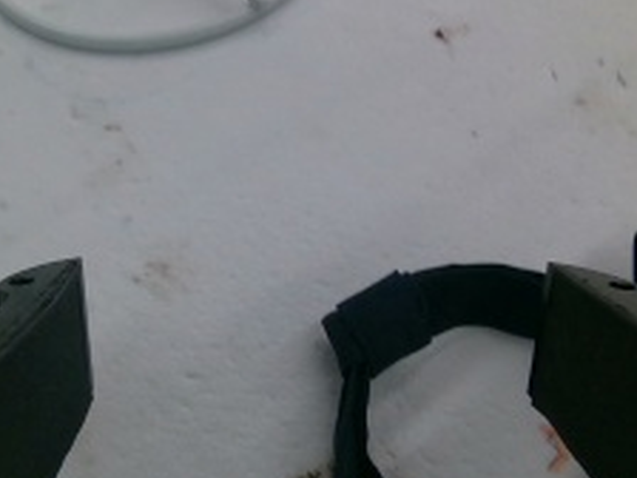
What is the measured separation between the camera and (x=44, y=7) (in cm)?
22.2

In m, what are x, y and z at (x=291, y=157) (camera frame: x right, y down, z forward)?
(-0.009, -0.025, 0.191)

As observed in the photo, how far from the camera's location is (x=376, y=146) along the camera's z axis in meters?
0.195

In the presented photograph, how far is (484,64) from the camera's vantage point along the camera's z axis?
0.216 metres

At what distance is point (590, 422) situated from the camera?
0.301ft

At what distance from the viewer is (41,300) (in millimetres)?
81

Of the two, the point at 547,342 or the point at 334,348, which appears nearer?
the point at 547,342

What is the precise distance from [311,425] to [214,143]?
9.2 centimetres

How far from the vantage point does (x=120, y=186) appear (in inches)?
7.19

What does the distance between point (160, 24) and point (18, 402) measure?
0.179 metres

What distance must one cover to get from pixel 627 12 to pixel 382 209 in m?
0.123

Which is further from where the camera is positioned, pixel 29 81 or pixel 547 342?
pixel 29 81

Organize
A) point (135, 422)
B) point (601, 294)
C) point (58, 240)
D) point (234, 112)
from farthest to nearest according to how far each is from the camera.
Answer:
point (234, 112), point (58, 240), point (135, 422), point (601, 294)

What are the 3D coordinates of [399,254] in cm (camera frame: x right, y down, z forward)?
(2.2, 0.5, 17.6)

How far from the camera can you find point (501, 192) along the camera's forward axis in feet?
0.621

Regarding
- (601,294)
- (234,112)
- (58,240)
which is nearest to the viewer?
(601,294)

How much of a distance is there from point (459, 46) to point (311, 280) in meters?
0.104

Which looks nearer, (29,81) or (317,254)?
(317,254)

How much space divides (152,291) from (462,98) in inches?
4.60

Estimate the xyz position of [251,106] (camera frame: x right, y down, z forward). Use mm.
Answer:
(-22, -43, 202)

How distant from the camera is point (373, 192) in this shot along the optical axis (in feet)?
0.611

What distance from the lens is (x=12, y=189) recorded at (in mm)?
180

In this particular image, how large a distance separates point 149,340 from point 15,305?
0.080 meters
